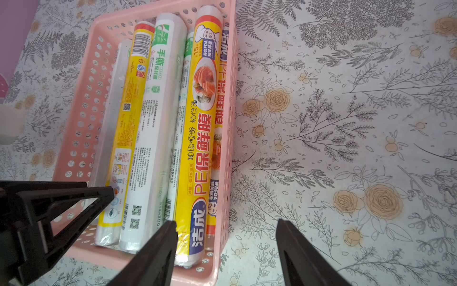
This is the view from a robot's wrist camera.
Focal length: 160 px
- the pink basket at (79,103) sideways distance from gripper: left by 25.0 cm
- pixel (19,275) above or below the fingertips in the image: below
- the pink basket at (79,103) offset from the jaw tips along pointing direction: 20.4 cm
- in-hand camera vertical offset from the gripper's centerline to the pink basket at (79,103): up by 2.0 cm
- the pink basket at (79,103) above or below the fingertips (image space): above
